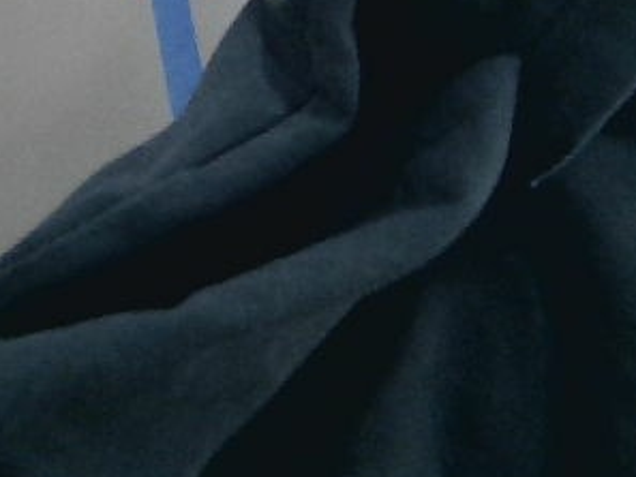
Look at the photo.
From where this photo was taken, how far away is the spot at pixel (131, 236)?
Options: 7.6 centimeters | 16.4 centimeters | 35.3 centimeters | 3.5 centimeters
16.4 centimeters
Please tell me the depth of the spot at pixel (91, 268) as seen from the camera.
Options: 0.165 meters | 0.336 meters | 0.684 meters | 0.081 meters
0.165 meters
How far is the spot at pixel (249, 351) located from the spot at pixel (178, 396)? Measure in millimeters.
13 millimeters.
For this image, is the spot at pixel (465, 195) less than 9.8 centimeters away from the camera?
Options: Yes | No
No
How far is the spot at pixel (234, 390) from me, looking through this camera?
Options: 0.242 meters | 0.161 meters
0.161 meters
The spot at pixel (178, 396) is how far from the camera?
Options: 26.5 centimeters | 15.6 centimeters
15.6 centimeters
